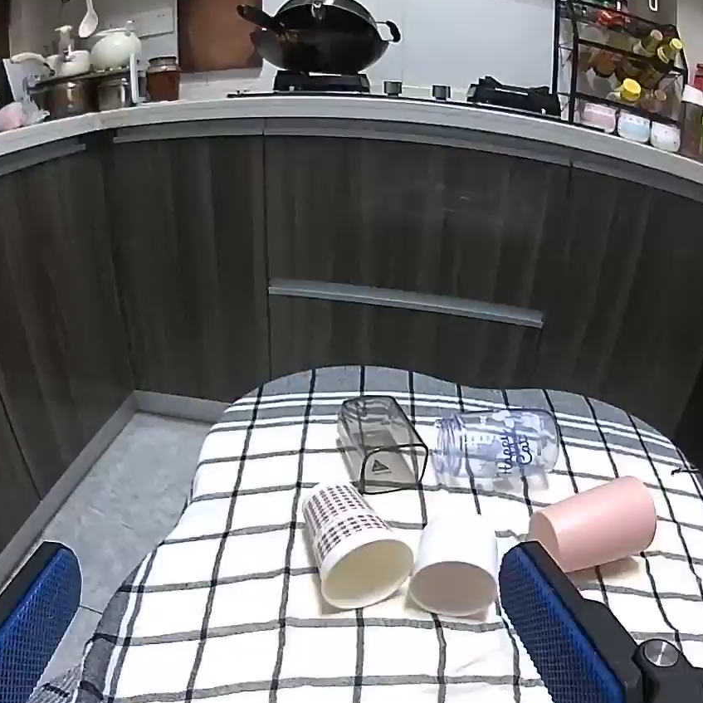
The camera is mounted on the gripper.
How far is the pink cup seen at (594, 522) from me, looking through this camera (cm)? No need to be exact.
36 cm
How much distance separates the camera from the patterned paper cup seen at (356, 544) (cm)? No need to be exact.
34 cm
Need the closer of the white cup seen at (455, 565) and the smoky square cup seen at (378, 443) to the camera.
The white cup
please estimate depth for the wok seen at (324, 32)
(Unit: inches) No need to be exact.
34 in
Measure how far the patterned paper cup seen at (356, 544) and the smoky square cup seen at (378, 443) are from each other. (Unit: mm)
211 mm
